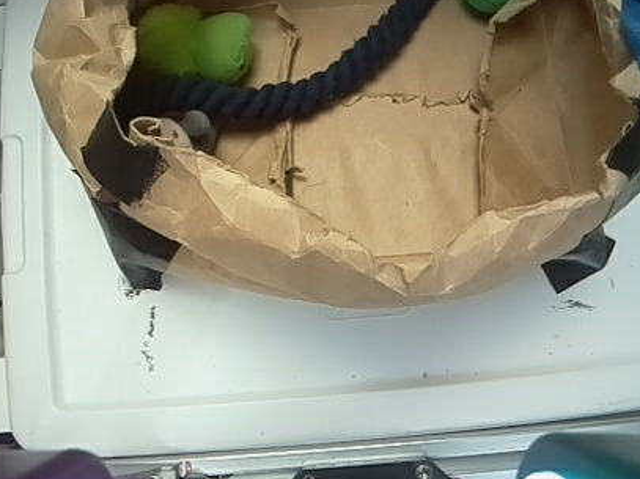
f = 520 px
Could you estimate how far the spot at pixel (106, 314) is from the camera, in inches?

11.2

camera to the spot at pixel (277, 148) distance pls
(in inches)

11.6

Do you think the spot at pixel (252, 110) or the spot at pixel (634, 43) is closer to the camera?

spot at pixel (634, 43)

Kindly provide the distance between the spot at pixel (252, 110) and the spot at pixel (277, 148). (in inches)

1.0

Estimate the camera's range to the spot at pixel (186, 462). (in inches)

10.5

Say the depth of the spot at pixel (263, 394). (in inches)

10.8

